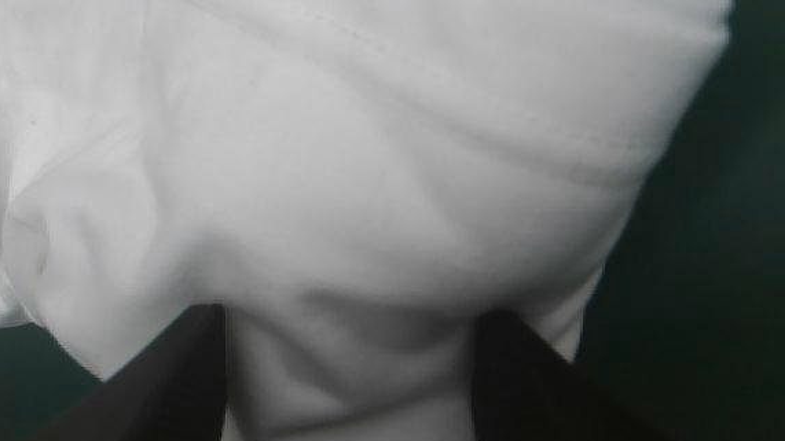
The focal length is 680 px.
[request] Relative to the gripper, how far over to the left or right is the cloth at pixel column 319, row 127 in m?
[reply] Just about 0.006 meters to the left.
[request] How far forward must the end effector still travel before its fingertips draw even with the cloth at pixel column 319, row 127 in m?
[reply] About 0.014 meters.
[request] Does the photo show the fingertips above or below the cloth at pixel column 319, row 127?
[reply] In the photo, the fingertips are below the cloth at pixel column 319, row 127.
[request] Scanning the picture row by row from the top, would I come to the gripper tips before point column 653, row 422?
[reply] Yes.
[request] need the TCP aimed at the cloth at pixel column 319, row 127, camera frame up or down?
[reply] The answer is up.
